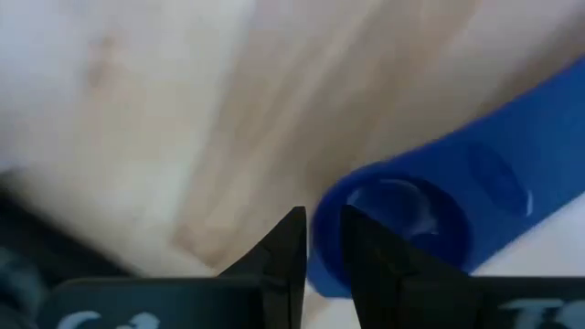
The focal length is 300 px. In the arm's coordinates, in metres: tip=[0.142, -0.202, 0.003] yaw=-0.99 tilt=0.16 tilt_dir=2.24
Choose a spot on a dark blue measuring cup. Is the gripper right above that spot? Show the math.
Dark blue measuring cup: at (523, 141)
Where the gripper would land: (326, 195)
Offset right in the picture ≈ 0.064 m
Offset up in the picture ≈ 0.031 m
Picture right, in the arm's axes = (cos(yaw), sin(yaw)) = (cos(-0.99), sin(-0.99)) = (0.549, -0.836)
Picture up, in the arm's axes = (-sin(yaw), cos(yaw)) = (0.836, 0.549)
Move = offset right × picture right + offset up × picture up = 0.064 × (0.549, -0.836) + 0.031 × (0.836, 0.549) = (0.061, -0.036) m
Goal = tip + move = (0.142, -0.202) + (0.061, -0.036) = (0.203, -0.238) m
Length of the move = √(0.061² + (-0.036)²) = 0.071 m
Lined up (within 0.02 m)? 0.071 ≥ 0.02, so no
